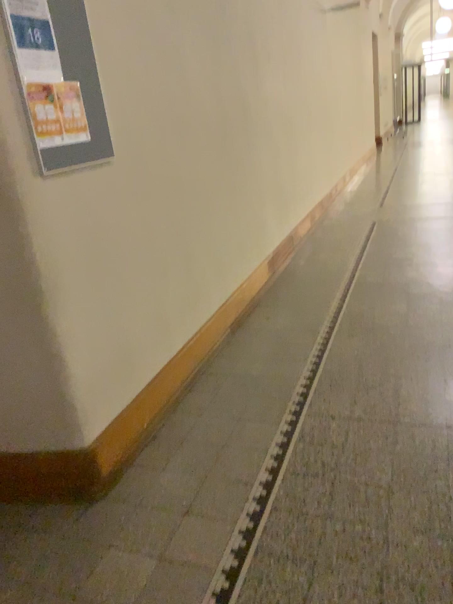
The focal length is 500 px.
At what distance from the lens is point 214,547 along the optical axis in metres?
1.69

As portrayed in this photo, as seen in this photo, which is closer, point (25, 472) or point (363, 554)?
point (363, 554)

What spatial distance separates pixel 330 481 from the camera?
6.34ft

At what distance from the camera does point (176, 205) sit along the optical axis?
266cm

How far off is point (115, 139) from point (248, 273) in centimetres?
183

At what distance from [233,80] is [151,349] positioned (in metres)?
2.04

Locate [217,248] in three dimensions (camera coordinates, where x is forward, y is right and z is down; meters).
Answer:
(3.20, -0.05, -0.31)

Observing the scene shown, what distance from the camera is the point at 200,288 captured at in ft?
9.73

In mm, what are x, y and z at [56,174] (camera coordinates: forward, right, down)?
(1760, -595, -426)

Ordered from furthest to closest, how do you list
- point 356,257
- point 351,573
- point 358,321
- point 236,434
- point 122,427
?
point 356,257 → point 358,321 → point 236,434 → point 122,427 → point 351,573

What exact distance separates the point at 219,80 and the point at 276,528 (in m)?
2.62

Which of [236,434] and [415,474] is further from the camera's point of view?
[236,434]

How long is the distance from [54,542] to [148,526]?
346mm

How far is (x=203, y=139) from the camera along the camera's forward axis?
297cm

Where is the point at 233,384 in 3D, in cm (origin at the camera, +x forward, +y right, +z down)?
(274, 4, 49)

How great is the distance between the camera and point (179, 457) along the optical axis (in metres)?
2.18

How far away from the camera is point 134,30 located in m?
2.21

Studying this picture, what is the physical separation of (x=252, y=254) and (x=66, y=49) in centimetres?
228

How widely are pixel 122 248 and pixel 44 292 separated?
51cm

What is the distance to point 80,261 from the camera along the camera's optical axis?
191cm

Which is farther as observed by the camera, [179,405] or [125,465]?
[179,405]

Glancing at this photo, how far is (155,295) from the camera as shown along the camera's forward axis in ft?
7.99

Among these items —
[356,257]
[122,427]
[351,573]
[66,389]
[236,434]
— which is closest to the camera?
[351,573]
